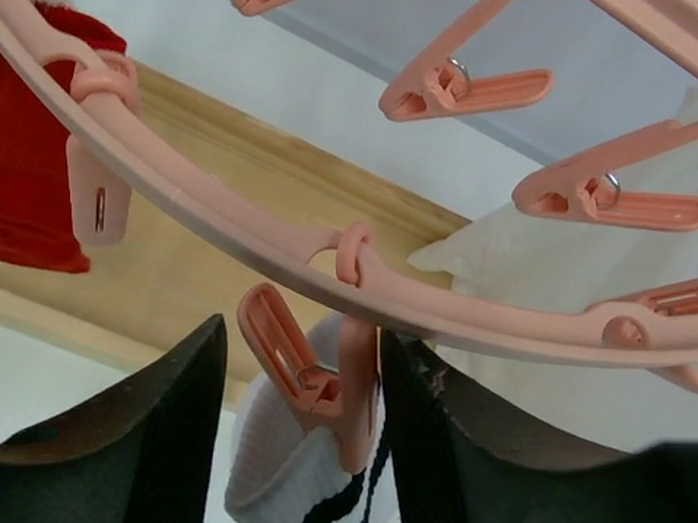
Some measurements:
> How far is the white garment seen at x=517, y=259 displaced sideways from the gripper fingers?
Right by 16.8cm.
> What's the approach-axis offset to the white garment seen at x=517, y=259 from the fingertips?
Approx. 20.9cm.
